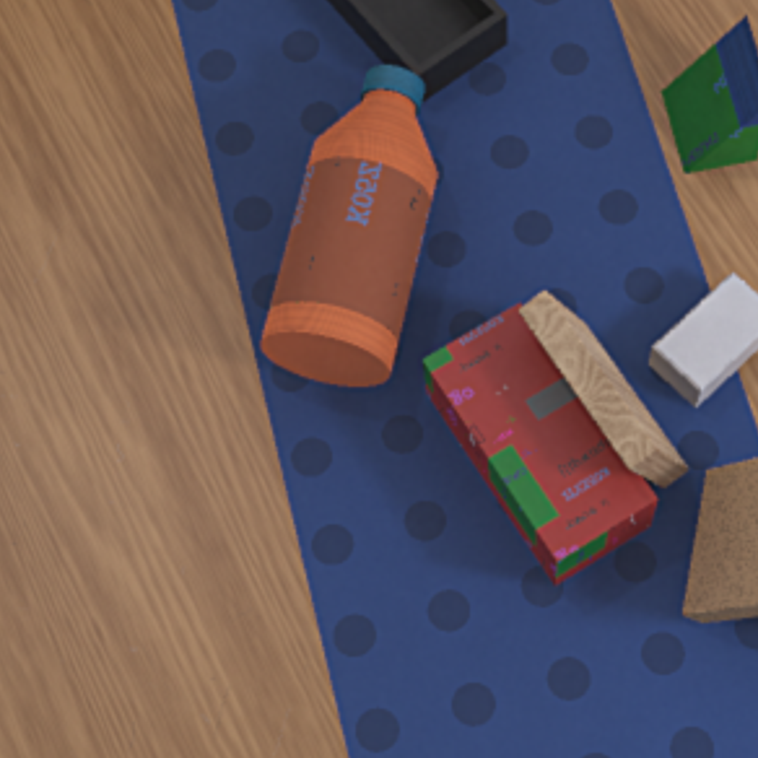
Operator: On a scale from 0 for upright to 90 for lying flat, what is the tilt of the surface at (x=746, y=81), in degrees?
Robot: 33°
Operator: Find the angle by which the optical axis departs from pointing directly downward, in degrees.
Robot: 22°
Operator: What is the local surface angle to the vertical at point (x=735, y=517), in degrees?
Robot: 34°
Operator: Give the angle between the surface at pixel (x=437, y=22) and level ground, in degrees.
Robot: 0°
